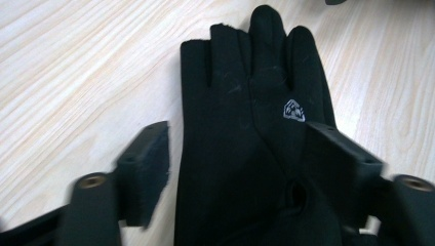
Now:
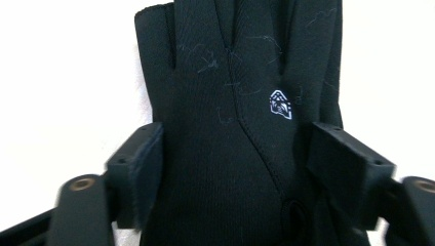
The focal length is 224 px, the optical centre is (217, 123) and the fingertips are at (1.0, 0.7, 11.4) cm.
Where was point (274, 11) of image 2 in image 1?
[281, 52]
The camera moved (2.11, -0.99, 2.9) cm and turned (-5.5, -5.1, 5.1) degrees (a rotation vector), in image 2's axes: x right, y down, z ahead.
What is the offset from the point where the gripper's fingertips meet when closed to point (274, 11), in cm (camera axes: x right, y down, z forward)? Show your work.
Same point in image 1: (281, 52)
Lens distortion: small
Corrected for the turn = (281, 52) rotated by (5.5, 5.1, -5.1) degrees = (298, 18)
Parallax in x = 298 - 274 = 24 px
Pixels from centre = 298 - 217 = 81 px
Depth = (focal length · move right - pixels from centre · move ahead) / parallax = (224 · 2.11 - 81 · 2.9) / 24 = (472.64 - 234.9) / 24 = 237.74 / 24 = 9.9 cm
Right of the camera = (x - centre x) · depth / focal length = (274 - 217) · 9.9 / 224 = 2.5 cm
Down from the camera = (y - centre y) · depth / focal length = (11 - 123) · 9.9 / 224 = -5.0 cm
From the fingertips = (right, down, depth) - fingertips = (2.5, -5.0, 9.9) - (1.0, 0.7, 11.4) = (1.5, -5.7, -1.5) cm
Between the fingers? no
